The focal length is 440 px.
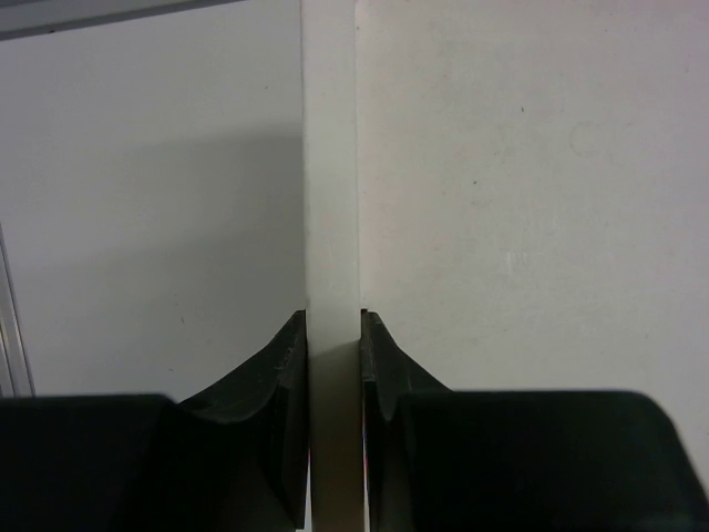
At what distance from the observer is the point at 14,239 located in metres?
0.38

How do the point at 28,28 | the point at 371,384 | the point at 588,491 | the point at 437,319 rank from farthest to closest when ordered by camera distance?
the point at 28,28 → the point at 437,319 → the point at 371,384 → the point at 588,491

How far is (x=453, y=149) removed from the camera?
161 millimetres

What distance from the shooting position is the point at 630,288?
0.16 meters

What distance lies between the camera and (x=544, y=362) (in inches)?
6.24

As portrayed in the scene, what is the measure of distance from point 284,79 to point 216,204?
0.418 ft

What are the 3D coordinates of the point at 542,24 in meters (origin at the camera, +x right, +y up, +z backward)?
(0.069, 0.091, -0.161)

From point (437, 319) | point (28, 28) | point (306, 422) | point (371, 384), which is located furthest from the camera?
point (28, 28)

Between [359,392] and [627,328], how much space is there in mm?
110

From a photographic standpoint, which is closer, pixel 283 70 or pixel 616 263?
pixel 616 263

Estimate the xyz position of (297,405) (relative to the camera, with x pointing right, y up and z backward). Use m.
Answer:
(-0.014, -0.031, -0.098)

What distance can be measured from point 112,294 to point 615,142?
393 millimetres

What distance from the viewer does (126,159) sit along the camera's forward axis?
383 mm

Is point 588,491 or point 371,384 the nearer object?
point 588,491

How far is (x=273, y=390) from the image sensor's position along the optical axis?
80 millimetres

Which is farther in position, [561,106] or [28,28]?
[28,28]

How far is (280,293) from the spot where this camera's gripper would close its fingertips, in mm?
249

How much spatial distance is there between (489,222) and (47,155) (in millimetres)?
400

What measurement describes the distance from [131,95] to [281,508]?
1.334ft

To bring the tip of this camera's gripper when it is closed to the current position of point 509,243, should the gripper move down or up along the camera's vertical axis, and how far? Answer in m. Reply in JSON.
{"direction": "up", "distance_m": 0.027}

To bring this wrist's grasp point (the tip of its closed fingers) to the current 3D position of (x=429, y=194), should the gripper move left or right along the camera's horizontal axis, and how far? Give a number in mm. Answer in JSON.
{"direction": "right", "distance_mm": 33}

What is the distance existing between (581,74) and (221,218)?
307 mm

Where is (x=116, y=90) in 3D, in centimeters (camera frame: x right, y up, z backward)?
(-21.5, 15.6, -38.2)

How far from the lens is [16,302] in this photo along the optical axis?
1.254 feet

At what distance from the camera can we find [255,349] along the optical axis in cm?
39.0

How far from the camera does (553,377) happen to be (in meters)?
0.16

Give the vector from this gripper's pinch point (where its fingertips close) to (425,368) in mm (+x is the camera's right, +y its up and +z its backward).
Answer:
(31, -18, -5)
